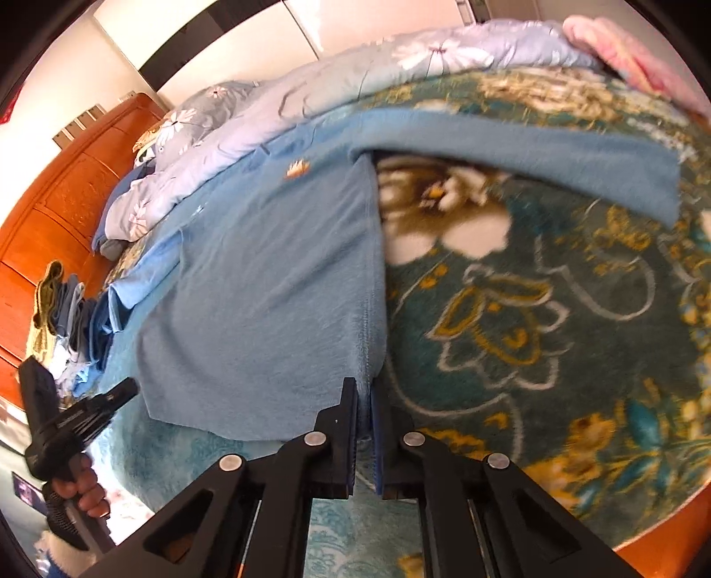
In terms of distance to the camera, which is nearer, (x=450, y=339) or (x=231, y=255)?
(x=450, y=339)

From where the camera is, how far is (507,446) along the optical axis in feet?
0.366

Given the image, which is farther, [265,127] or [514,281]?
[265,127]

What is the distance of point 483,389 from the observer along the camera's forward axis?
5.11 inches

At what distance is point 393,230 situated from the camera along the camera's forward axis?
0.664 feet

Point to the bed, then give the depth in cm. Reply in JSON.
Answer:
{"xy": [556, 311], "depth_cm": 12.7}

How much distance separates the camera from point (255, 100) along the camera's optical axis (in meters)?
0.878

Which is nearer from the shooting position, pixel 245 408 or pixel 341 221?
pixel 245 408

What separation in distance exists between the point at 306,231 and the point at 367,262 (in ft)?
0.266

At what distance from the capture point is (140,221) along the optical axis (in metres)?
0.617

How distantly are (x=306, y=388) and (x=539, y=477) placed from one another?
145 mm

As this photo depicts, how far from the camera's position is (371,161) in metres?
0.253

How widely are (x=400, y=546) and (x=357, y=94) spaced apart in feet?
2.048

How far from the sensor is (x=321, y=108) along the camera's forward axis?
0.428m

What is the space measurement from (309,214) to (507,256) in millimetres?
182

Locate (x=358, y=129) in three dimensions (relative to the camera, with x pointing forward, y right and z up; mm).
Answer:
(301, -2, 242)

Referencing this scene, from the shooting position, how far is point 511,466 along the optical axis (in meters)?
0.061

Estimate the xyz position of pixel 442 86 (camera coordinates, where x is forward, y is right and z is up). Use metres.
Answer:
(0.333, 0.142, 0.393)
